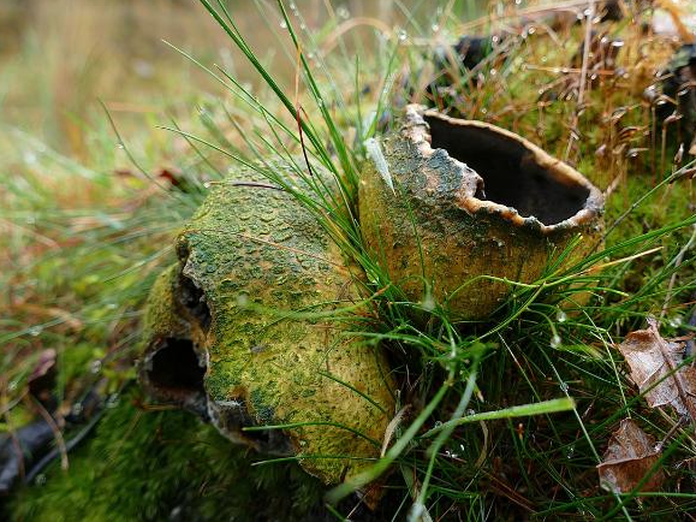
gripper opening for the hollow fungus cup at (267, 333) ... 6.8 centimeters
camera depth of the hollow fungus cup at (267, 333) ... 15.2 centimeters
